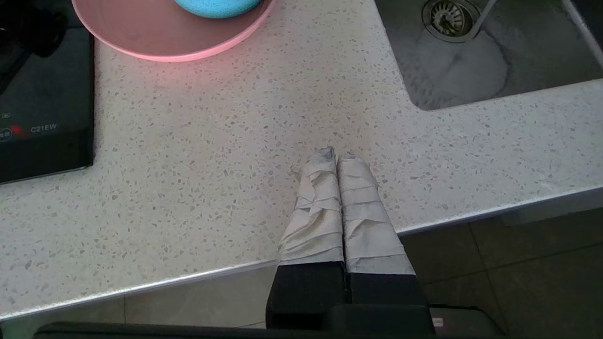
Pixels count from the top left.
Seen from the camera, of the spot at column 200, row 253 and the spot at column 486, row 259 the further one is the spot at column 486, row 259.
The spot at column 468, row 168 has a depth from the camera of 270 mm.
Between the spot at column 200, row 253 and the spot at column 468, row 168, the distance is 239 mm.
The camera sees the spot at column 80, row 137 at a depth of 274 mm.
